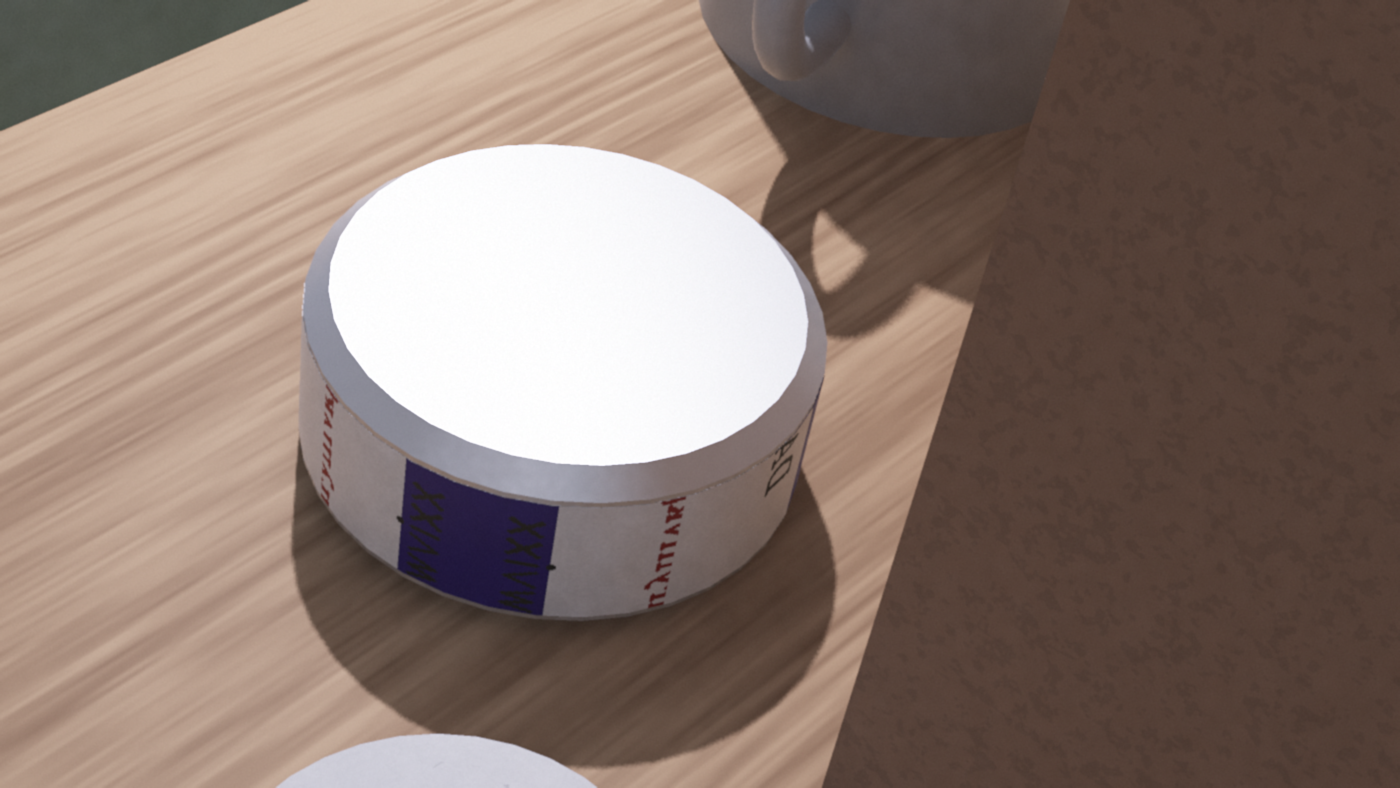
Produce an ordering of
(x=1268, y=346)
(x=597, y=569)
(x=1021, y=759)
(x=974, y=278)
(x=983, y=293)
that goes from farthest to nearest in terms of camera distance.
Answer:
1. (x=974, y=278)
2. (x=597, y=569)
3. (x=1021, y=759)
4. (x=983, y=293)
5. (x=1268, y=346)

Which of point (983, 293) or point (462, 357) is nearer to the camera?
point (983, 293)

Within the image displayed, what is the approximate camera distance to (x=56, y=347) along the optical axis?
1.220ft

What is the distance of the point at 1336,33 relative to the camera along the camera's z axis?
0.641 feet

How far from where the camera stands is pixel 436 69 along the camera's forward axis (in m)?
0.446

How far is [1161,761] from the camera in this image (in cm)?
25.5

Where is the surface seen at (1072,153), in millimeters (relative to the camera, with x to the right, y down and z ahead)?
(38, -24, 220)

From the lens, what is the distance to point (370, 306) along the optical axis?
0.339 m

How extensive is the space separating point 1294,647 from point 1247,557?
0.011m

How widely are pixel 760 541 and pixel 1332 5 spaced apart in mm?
176

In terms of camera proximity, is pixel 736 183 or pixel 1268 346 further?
pixel 736 183

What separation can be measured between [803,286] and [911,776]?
0.101 m

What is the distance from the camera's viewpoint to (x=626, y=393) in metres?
0.334

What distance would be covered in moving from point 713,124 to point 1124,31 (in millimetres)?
241

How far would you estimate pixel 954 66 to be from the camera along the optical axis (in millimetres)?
443

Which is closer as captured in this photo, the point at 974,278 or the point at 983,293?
the point at 983,293

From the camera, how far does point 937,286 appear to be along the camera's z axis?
419 millimetres

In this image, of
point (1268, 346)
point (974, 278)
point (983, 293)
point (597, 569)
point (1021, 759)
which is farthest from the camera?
point (974, 278)

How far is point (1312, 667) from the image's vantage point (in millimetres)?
233

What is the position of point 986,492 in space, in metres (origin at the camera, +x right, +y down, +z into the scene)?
(0.033, 0.011, 0.252)

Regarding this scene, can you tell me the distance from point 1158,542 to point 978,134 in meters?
0.230

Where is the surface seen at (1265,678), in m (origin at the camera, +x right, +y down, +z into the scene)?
(0.062, 0.031, 0.238)

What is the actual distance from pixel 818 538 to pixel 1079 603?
0.387 ft
